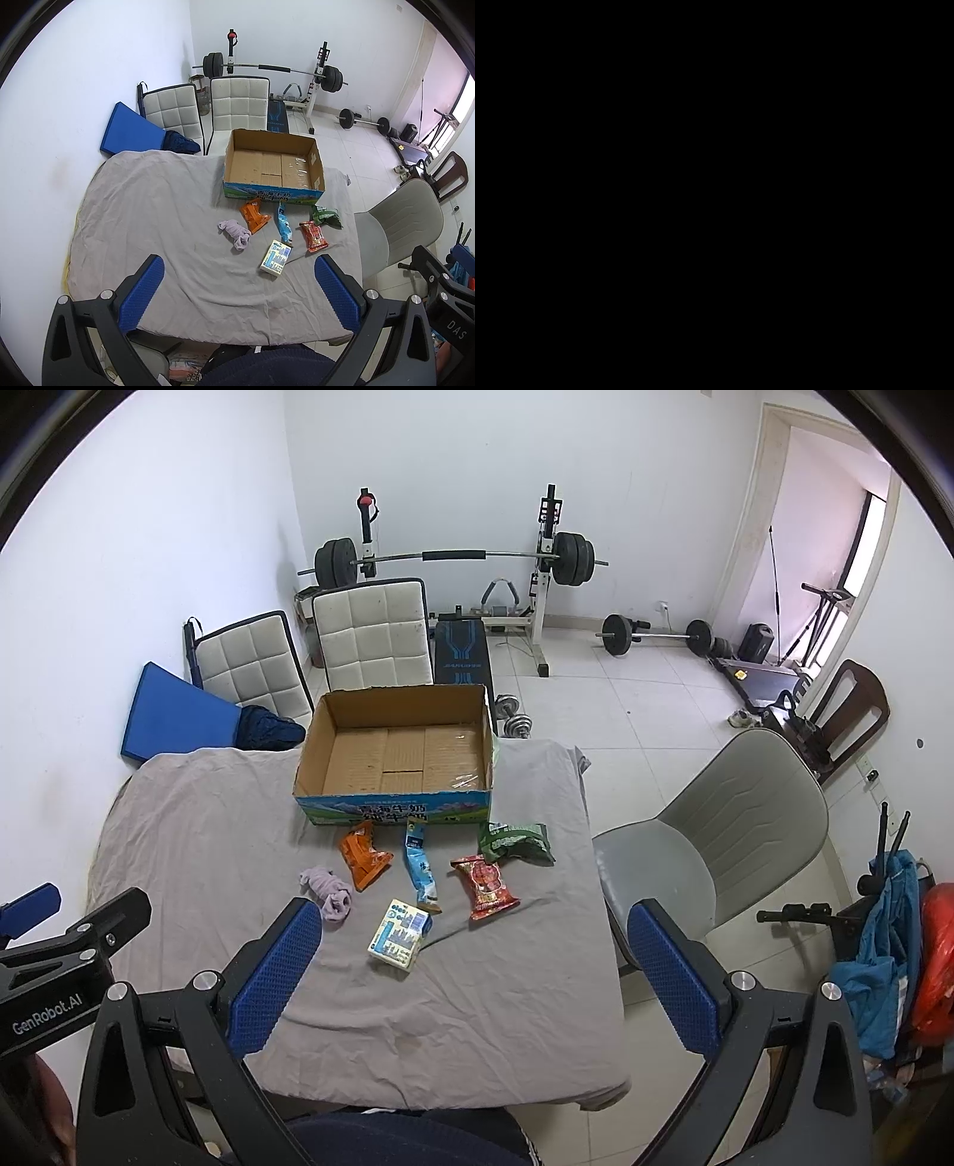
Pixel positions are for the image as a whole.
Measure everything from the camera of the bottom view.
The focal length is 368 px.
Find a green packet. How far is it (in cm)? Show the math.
Pixel: (514, 841)
Endpoints: (478, 840), (551, 845)
Apparent span = √((551 - 478)² + (845 - 840)²) = 73 px
Actual span ≈ 12.4 cm
Distance from the camera = focal length · actual span / apparent span = 368 · 12.4 / 73 = 62.5 cm
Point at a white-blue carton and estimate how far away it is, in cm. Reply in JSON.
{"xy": [401, 931], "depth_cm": 50.6}
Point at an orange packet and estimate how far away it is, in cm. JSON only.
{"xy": [362, 856], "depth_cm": 57.0}
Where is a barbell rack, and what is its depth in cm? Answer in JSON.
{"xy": [453, 556], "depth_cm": 157.7}
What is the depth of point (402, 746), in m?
0.731
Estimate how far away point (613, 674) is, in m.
2.033
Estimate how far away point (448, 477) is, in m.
1.407
